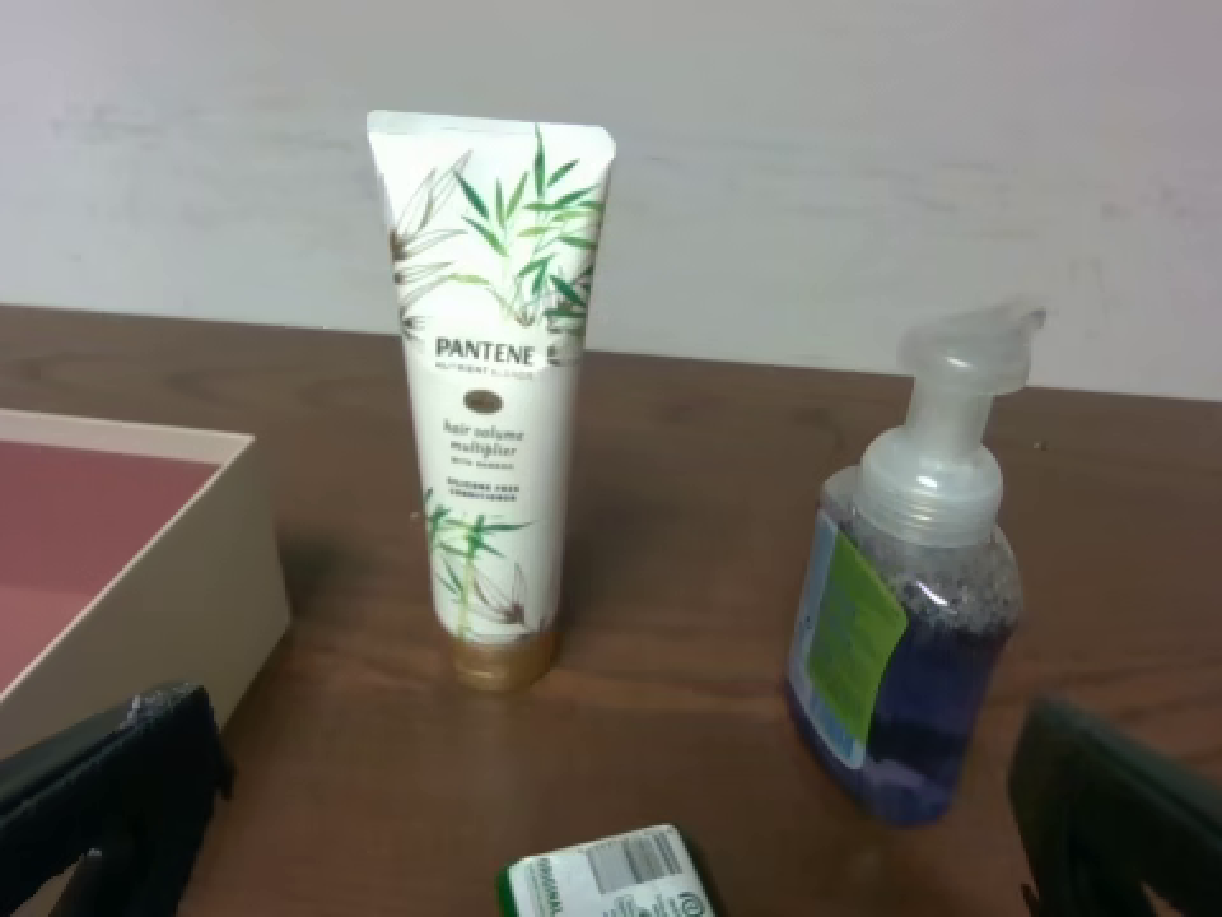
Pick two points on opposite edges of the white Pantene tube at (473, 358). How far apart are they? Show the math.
Actual size ≈ 18.5 cm
Edge pixels: (453, 635), (491, 122)
Size in the image = √((491 - 453)² + (635 - 122)²) = 514 px
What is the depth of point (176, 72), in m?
0.550
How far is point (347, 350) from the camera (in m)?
0.608
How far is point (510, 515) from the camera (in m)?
0.290
